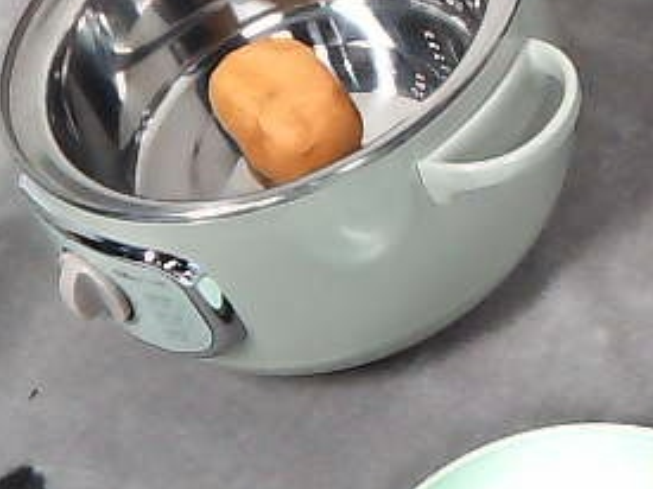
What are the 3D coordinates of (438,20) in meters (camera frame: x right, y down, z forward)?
(0.054, -0.109, 0.518)

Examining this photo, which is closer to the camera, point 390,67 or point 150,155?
point 150,155

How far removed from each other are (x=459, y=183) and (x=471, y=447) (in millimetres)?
124

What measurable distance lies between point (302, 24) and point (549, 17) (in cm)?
14.7

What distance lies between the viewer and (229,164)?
1.752ft

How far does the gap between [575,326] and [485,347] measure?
4.1 centimetres

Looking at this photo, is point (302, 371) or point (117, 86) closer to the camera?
point (302, 371)

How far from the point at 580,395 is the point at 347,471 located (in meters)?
0.105

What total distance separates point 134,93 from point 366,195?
16.7 cm

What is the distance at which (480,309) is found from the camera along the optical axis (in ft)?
1.611

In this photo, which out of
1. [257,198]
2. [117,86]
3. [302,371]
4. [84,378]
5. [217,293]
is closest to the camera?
[257,198]

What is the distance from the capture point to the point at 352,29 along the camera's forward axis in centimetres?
54.2

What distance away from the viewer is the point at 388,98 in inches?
21.69

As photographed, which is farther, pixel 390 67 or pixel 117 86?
pixel 390 67

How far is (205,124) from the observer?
52.9 cm

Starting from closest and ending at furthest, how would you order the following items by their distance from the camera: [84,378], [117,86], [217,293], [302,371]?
1. [217,293]
2. [302,371]
3. [117,86]
4. [84,378]

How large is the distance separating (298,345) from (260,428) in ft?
0.213

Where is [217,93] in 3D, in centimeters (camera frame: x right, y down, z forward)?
(-5.0, -6.9, 49.5)

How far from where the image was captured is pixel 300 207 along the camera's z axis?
38.9 centimetres

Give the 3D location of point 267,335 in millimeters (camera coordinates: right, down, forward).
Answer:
(-24, 38, 441)

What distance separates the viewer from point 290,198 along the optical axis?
15.24 inches

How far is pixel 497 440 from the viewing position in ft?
1.479

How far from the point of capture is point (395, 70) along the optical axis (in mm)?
547
